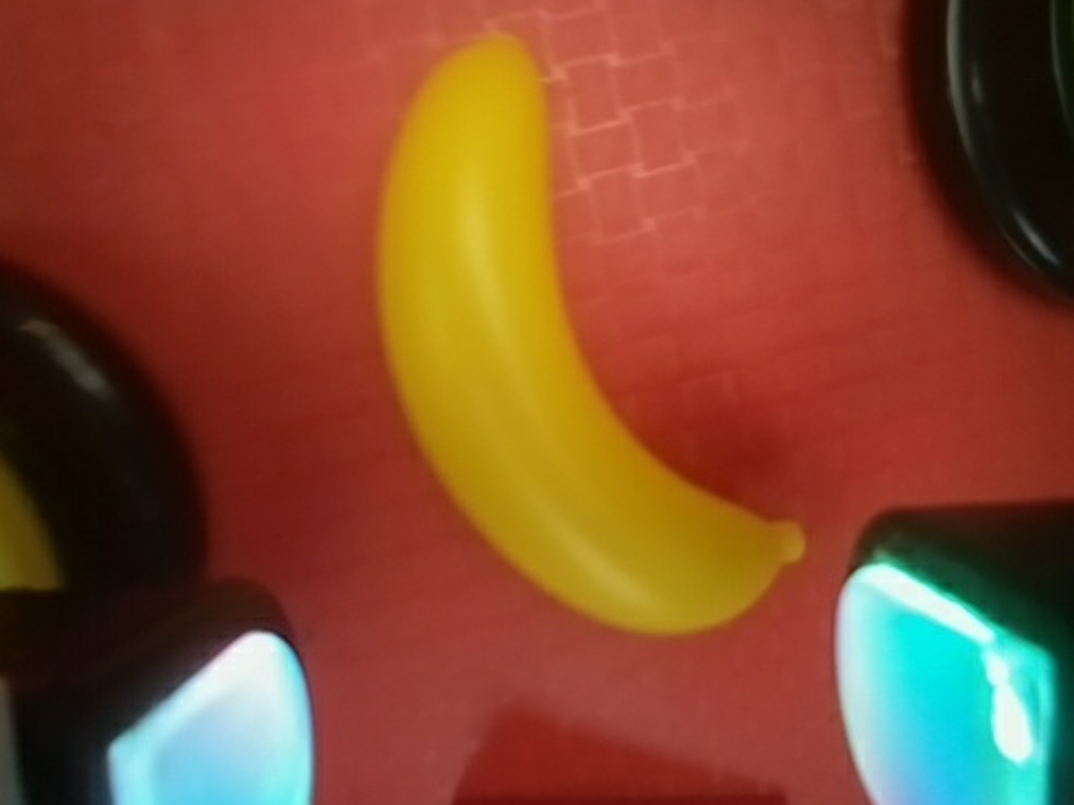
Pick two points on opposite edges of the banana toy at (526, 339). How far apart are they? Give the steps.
True size: about 8.1 cm
Endpoints: (404, 123), (693, 634)
Apparent size = sqrt((693 - 404)^2 + (634 - 123)^2) = 587 px
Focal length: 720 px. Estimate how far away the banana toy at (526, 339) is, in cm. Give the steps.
Distance = focal length * true size / apparent size = 720 * 8.1 / 587 = 9.9 cm
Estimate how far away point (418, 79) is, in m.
0.106
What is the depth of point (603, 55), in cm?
10.9
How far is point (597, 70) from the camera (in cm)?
10.9
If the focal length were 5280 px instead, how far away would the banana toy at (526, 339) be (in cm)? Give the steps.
Distance = focal length * true size / apparent size = 5280 * 8.1 / 587 = 72.9 cm
